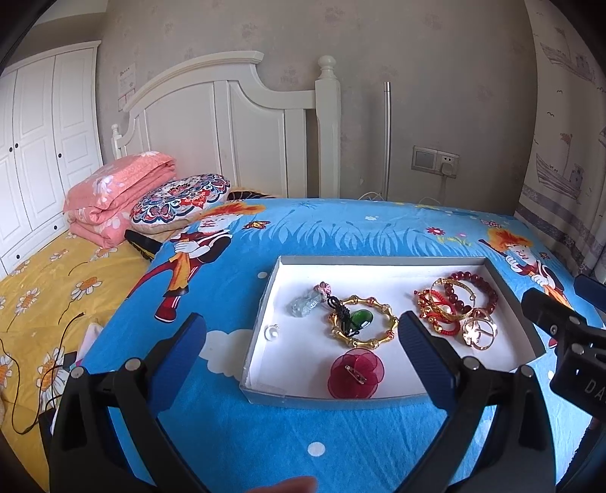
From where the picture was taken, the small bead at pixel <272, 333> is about 8.3 inches away.
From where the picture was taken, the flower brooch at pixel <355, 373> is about 6.1 inches away.
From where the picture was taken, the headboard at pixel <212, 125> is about 33.6 inches away.
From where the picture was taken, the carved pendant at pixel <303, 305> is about 9.1 inches away.
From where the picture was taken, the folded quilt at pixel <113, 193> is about 27.3 inches away.
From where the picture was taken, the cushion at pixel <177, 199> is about 24.1 inches away.
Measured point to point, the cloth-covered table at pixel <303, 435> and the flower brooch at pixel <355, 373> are 2.5 inches apart.
